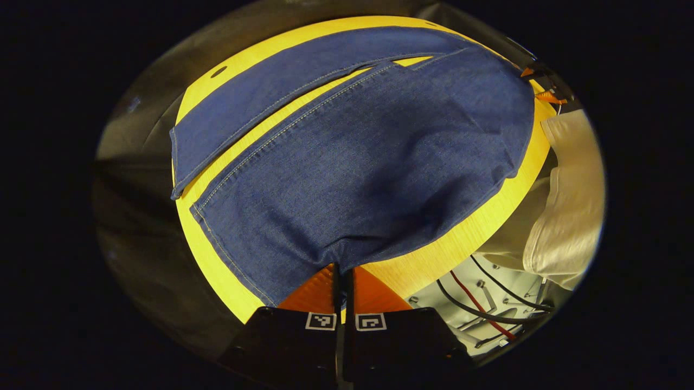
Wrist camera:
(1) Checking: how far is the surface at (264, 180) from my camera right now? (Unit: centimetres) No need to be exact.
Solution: 14 centimetres
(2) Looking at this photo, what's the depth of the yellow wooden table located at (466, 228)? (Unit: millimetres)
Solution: 116 millimetres
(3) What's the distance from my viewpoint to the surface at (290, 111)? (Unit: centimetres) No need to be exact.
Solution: 16 centimetres
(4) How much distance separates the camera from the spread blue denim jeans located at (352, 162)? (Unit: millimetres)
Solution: 131 millimetres
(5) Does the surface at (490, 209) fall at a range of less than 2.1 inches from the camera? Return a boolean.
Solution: false
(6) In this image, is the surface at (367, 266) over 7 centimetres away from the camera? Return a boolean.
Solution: true
